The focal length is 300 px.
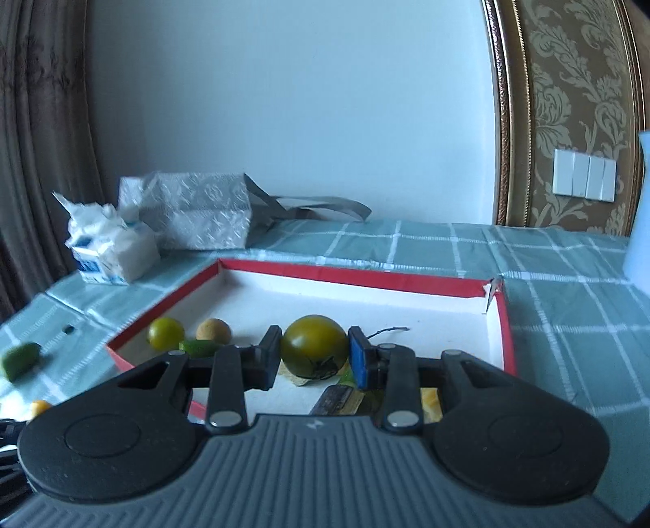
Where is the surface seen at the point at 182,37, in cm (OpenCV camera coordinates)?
(-37.7, -62.9, 62.7)

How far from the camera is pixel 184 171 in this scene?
2.645 ft

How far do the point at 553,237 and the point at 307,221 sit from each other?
1.487 feet

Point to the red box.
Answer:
(349, 275)

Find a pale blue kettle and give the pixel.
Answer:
[640,228]

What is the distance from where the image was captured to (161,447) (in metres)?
0.04

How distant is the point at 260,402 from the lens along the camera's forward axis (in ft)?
0.67

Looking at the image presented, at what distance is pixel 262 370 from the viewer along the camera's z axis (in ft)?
0.29

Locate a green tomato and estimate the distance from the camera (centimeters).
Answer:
(314, 349), 12.1 centimeters

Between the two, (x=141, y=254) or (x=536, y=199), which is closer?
(x=141, y=254)

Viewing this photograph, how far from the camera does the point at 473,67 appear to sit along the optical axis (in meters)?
0.47

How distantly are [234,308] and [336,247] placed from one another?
0.609 ft

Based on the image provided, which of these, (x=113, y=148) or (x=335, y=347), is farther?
(x=113, y=148)

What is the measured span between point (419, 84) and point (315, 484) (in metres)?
0.67

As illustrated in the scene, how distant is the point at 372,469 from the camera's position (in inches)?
1.69

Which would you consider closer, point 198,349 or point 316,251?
point 198,349

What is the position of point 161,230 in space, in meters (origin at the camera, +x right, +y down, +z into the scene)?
(-0.267, -0.051, 0.478)

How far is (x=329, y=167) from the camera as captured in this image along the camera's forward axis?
0.68 m

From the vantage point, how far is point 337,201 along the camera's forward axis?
512mm

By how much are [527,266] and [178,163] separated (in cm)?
88.0
